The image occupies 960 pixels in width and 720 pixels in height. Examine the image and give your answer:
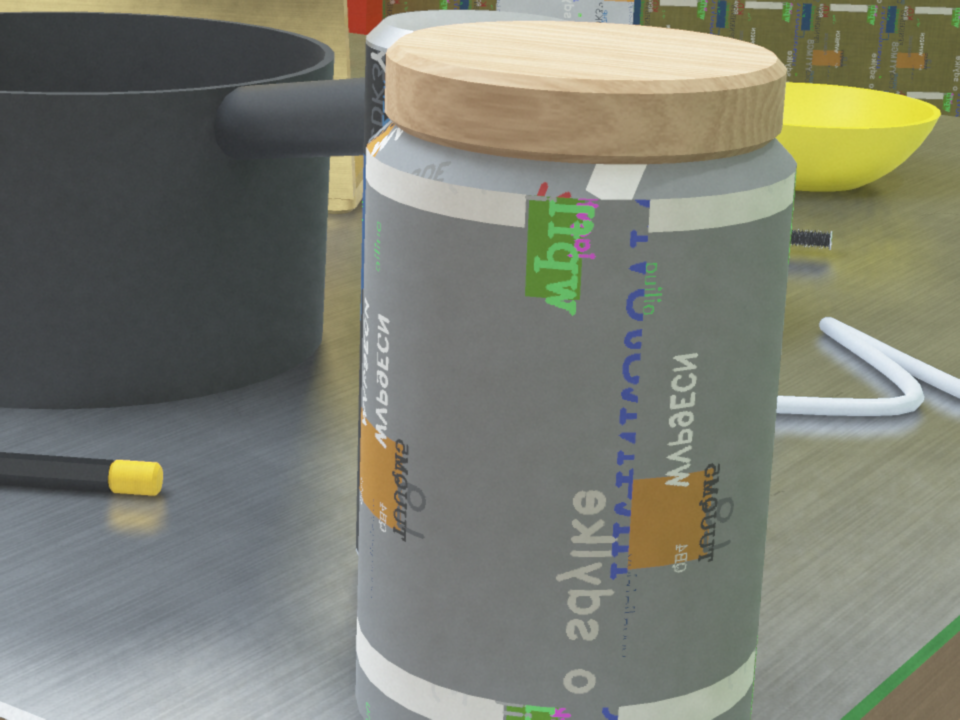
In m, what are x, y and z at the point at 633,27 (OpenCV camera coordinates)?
(0.031, -0.068, 0.421)

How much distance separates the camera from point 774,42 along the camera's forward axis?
4.219 metres

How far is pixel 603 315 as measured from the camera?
0.365m

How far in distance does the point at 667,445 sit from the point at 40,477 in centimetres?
23.0

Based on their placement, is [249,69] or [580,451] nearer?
[580,451]

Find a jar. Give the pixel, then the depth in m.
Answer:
(569,372), 0.368 m

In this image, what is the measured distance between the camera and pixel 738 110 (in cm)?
36.7

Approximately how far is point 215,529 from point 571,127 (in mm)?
208

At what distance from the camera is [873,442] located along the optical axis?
24.11 inches

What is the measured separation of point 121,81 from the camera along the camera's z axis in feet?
2.458

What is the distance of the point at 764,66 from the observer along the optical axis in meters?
0.378

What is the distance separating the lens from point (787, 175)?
1.254ft

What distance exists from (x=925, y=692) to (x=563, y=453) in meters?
0.150

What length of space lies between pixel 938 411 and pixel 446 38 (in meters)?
0.298

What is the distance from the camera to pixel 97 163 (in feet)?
1.945

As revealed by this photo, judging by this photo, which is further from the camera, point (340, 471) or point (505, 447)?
point (340, 471)

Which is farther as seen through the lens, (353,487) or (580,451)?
(353,487)

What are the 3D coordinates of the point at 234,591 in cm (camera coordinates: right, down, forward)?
(-5.9, 5.5, 49.2)
